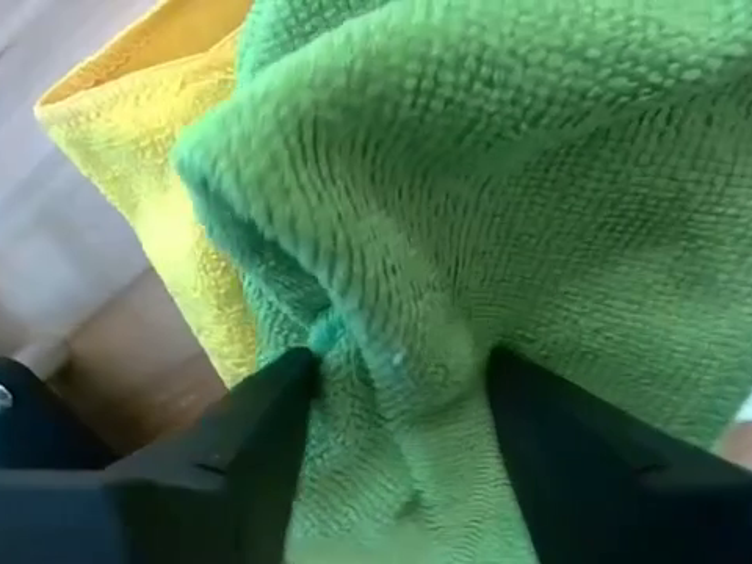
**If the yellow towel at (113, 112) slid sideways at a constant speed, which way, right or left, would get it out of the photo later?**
right

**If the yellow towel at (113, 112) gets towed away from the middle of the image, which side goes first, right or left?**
left

